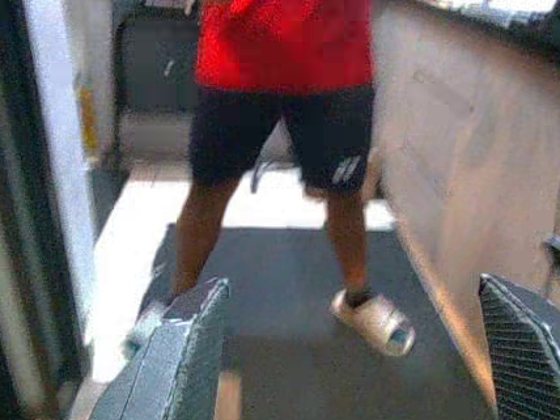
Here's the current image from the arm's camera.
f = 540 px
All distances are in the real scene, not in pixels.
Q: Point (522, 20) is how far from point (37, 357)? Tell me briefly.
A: Roughly 47.9 inches.
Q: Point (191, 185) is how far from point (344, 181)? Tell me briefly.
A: Roughly 13.8 inches.
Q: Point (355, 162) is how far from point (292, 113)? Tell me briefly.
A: Roughly 7.3 inches.
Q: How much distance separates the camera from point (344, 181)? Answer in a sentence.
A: I'd say 47.8 inches.
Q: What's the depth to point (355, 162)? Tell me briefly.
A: Maybe 47.0 inches.
